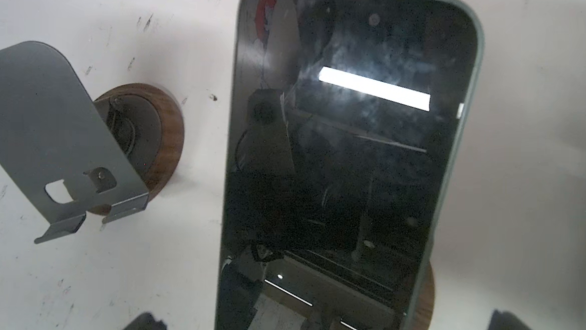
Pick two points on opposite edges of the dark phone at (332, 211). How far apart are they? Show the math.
Physical size ~ 7.2 cm
Edge pixels: (223, 197), (436, 226)
Apparent size = sqrt((436 - 223)**2 + (226 - 197)**2) = 215 px
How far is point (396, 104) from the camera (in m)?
0.09
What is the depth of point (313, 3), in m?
0.09
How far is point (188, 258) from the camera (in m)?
0.22
